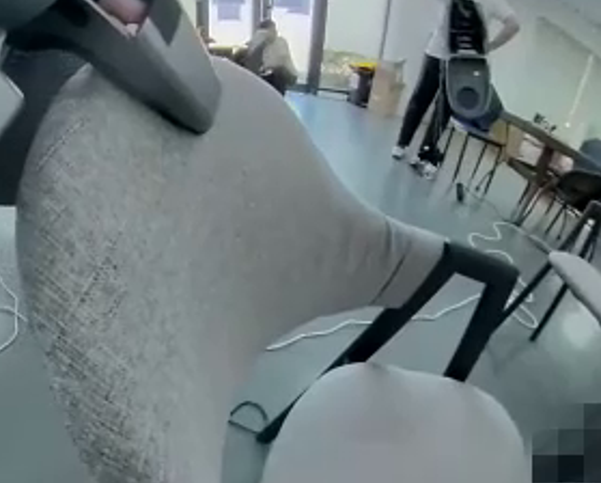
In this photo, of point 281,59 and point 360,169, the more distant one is point 281,59.
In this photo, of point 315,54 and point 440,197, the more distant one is point 315,54.
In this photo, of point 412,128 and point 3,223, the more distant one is point 412,128.
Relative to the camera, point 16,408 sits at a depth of 0.55 m.
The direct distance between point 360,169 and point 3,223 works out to 2.34 m.
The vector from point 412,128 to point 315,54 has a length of 2.60 m.
